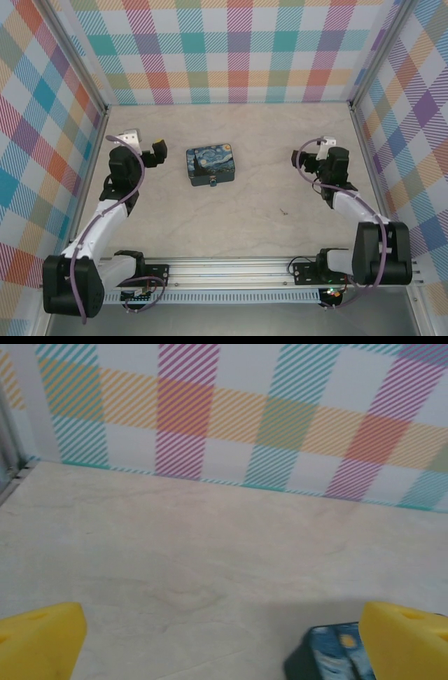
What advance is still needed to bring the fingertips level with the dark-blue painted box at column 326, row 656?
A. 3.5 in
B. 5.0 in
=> A
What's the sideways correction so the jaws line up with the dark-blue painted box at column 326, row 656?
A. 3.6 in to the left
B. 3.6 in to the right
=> B
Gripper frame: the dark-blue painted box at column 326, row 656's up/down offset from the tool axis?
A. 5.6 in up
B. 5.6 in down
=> B
